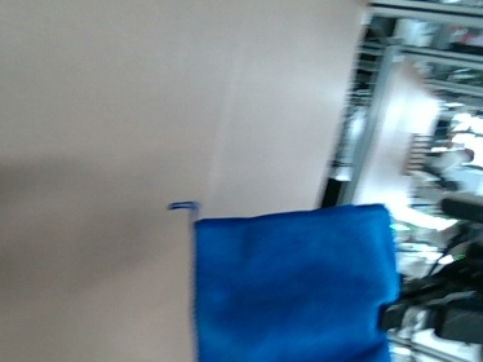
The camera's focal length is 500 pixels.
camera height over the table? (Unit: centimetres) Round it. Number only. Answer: 38
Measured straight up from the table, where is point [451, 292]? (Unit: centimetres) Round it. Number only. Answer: 40
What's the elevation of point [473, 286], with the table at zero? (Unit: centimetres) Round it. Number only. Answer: 41
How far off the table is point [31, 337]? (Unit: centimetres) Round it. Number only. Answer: 0
